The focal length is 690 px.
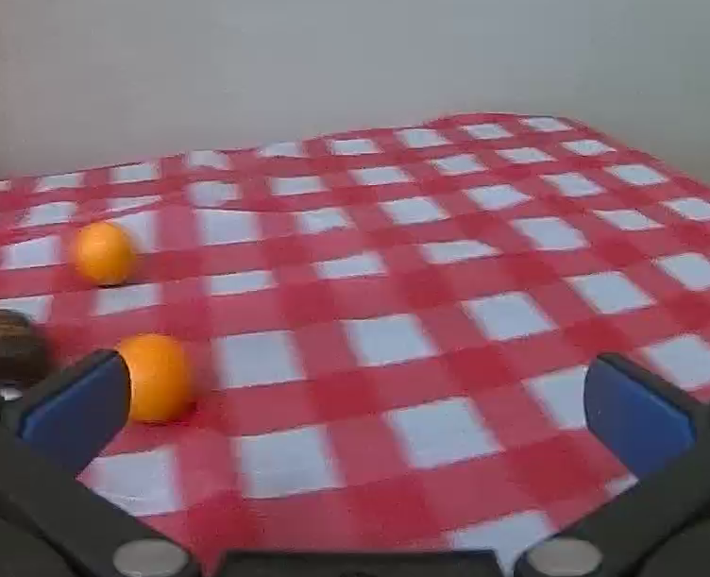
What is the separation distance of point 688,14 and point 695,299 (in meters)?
0.416

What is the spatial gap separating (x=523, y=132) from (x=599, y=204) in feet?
0.484

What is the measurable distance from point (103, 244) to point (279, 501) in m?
0.171

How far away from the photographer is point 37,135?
1.598 ft

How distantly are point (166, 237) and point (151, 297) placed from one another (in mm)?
55

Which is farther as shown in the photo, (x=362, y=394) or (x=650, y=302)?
(x=650, y=302)

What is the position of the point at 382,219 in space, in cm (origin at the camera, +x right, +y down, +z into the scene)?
(1.6, -3.9, 40.2)

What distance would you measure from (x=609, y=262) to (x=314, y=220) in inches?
6.53

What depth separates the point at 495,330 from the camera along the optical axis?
30.1cm

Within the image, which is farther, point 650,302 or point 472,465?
point 650,302

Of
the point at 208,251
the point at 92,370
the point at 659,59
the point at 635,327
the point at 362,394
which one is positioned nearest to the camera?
the point at 92,370

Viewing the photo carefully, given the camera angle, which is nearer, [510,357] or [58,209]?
[510,357]

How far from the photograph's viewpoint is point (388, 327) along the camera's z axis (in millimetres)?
307

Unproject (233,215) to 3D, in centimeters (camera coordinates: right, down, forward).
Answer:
(-6.8, -4.0, 38.8)

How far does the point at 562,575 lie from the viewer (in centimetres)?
5.8

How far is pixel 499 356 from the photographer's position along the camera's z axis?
0.285 metres

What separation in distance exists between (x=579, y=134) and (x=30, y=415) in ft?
1.669

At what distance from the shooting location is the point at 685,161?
0.662 metres

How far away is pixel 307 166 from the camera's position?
0.478 m

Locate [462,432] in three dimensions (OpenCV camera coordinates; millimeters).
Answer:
(38, 52, 246)

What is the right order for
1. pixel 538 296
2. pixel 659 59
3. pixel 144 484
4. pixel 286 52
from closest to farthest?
pixel 144 484 < pixel 538 296 < pixel 286 52 < pixel 659 59

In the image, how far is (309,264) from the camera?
0.357 metres

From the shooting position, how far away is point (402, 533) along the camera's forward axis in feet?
0.677
